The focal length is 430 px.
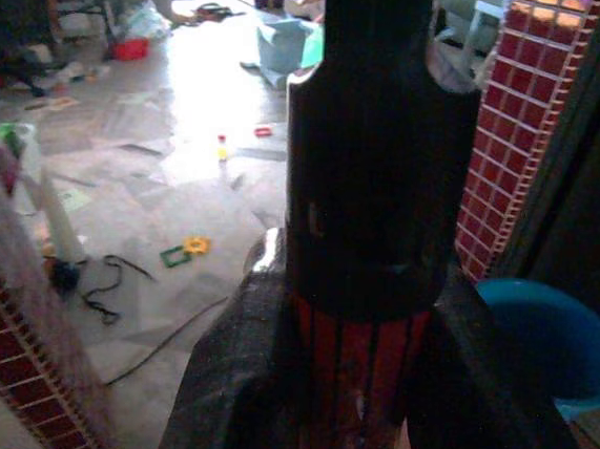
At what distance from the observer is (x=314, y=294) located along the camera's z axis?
0.06 m

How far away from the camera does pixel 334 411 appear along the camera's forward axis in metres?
0.07

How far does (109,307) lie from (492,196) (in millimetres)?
947

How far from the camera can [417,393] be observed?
0.215 feet

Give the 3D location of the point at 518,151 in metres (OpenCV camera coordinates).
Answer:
(0.434, -0.145, 0.834)

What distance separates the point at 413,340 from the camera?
2.49 inches

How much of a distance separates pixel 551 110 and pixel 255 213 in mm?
891

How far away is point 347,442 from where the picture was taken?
75 mm

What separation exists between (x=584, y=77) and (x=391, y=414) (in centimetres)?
84.1

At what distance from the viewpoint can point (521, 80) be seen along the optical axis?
0.79 m

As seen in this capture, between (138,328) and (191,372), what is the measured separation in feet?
3.47

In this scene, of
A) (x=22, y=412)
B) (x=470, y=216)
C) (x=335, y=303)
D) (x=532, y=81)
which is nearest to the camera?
(x=335, y=303)

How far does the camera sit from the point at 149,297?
110.6 centimetres

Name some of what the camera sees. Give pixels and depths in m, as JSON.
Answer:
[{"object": "handle", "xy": [361, 381], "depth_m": 0.066}]

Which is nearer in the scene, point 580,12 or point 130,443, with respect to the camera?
point 580,12

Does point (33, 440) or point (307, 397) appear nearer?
point (307, 397)

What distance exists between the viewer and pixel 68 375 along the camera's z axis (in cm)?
66.7

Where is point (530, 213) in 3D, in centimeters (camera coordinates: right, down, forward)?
(48.7, -2.3, 88.8)
